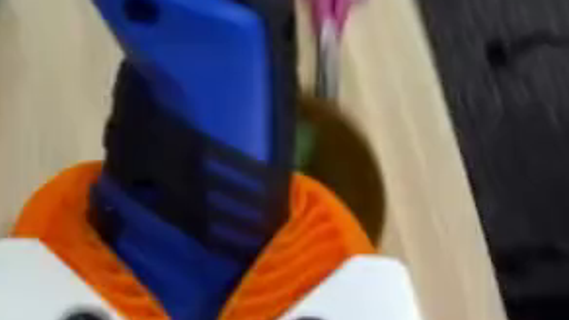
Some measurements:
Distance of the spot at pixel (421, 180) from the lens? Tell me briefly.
The camera is 0.64 m from the spot at pixel (421, 180).
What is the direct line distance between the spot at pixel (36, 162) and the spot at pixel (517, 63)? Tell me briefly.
The distance is about 1.93 m.
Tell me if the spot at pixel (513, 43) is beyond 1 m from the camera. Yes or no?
yes
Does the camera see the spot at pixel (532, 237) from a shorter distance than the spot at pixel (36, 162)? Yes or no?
no
